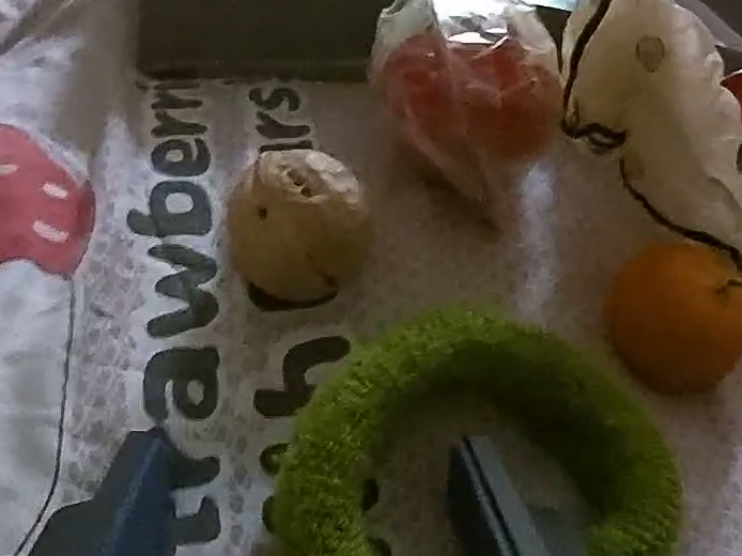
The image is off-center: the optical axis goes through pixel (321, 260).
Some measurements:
[request] so where's the beige twine ball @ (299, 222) relative to the camera? x, y, z please, in metres, axes x right, y down, z forward.
[reply] -0.003, -0.012, 0.139
